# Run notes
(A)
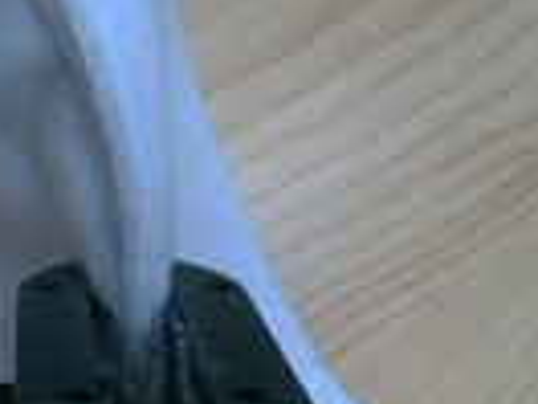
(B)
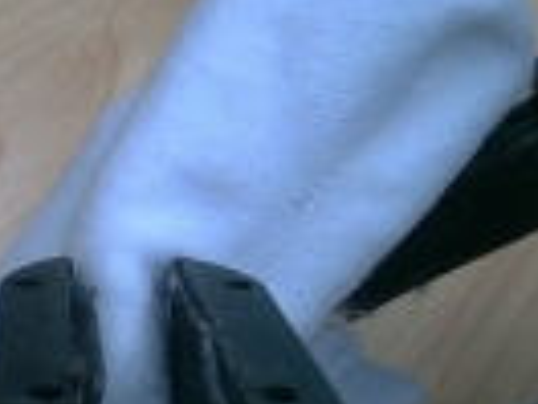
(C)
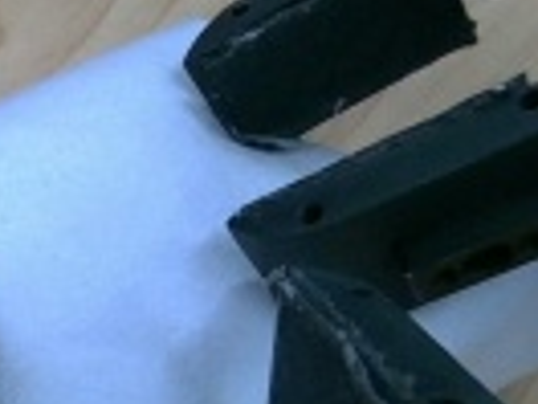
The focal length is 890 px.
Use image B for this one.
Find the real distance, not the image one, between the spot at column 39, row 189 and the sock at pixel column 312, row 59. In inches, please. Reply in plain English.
Somewhere around 4.4 inches.
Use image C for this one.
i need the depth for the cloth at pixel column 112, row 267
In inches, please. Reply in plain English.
4.6 inches or so.
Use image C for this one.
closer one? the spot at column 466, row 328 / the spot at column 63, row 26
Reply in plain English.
I'd say the spot at column 466, row 328.
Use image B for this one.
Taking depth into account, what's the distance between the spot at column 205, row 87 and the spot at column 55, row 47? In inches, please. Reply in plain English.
5.9 inches
